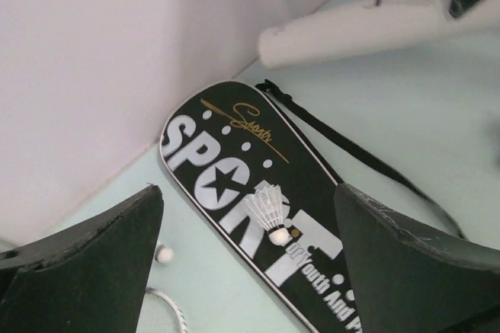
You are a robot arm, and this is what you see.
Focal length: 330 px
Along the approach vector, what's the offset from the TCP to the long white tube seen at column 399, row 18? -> roughly 9.9 inches
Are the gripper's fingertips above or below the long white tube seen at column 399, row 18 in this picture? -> below
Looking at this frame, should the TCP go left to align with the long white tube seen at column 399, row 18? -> no
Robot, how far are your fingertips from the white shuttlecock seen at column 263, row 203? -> roughly 14.0 inches
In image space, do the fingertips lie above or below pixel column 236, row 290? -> above
